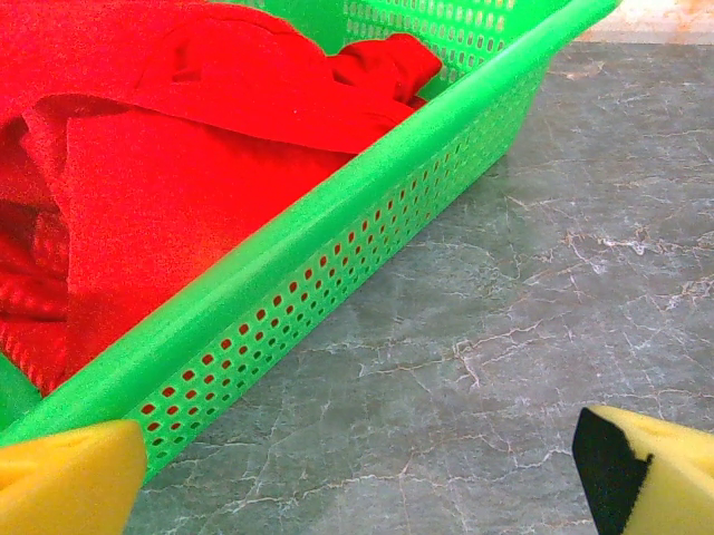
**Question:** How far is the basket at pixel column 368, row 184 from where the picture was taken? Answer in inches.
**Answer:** 4.8

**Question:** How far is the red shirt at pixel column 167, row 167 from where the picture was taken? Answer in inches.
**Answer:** 6.0

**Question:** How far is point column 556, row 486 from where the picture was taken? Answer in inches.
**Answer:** 6.2

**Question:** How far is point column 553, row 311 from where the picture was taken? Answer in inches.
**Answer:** 7.9

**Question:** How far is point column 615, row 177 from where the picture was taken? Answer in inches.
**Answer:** 9.8

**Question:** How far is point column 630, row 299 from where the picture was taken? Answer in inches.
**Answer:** 7.9

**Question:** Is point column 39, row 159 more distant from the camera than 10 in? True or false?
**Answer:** false

